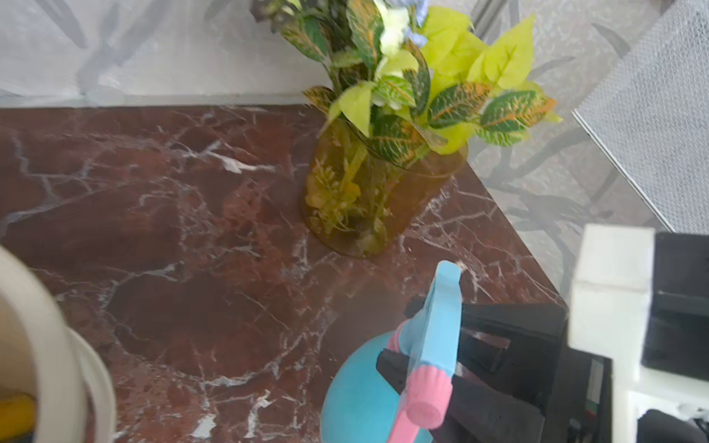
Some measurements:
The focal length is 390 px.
Say the depth of the spot at (707,436). Report lengths in centimetres. Answer in JSON.
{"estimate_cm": 14.6}
If I'm looking through this camera, how far away is the spot at (164,45) (centimetres)? Answer in JSON.
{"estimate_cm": 51.8}
camera to the spot at (35,117) distance pls
Report lengths in centimetres. Answer in JSON.
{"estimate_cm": 45.0}
How far away from the viewer does the spot at (219,393) sit (centimetres)? Answer in JSON.
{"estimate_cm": 35.6}
Is the spot at (39,82) or the spot at (542,208) the nearer one? Answer in JSON.
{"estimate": "spot at (39,82)"}
Could you check if the spot at (72,396) is closer to the camera than 8 centimeters? Answer in JSON.
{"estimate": false}
